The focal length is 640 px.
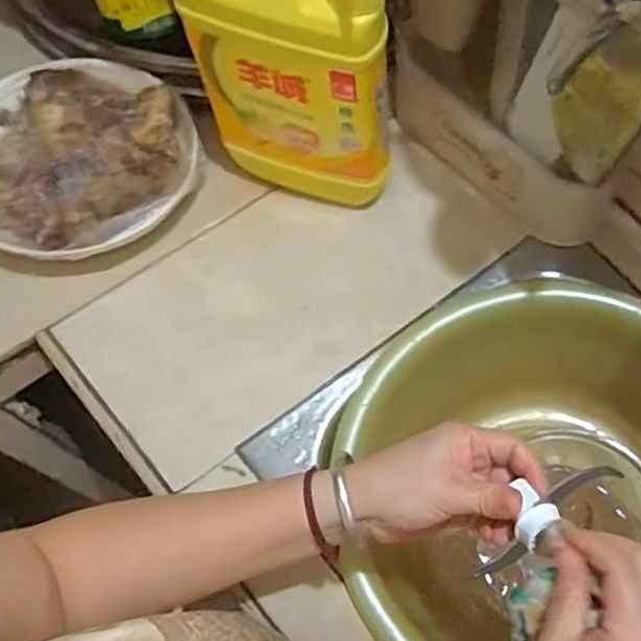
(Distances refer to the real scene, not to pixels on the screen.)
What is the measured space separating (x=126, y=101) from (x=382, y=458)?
0.451 m

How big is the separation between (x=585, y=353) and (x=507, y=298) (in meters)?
0.099

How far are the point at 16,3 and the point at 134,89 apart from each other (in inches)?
7.15

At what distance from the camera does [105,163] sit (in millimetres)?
668

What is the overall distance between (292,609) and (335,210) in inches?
14.42

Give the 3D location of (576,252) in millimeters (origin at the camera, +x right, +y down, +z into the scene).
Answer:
(246, -65, 605)

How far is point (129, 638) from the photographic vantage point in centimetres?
32.3

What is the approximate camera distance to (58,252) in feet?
2.002

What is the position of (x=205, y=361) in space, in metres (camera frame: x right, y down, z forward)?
(-0.093, 0.041, 0.590)

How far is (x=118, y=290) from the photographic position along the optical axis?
24.98 inches

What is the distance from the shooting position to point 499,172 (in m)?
0.599

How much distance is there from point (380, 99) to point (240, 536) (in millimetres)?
348

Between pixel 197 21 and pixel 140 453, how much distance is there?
319mm

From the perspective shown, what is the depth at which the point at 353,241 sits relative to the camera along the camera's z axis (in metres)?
0.631

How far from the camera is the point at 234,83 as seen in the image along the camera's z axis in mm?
573

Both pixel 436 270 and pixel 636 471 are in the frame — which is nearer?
pixel 636 471

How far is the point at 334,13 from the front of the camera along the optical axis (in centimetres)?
48.4

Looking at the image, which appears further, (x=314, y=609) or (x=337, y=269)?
(x=337, y=269)

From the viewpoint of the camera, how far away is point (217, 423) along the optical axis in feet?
1.817

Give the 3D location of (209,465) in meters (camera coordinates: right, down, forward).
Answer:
(-0.086, 0.119, 0.533)
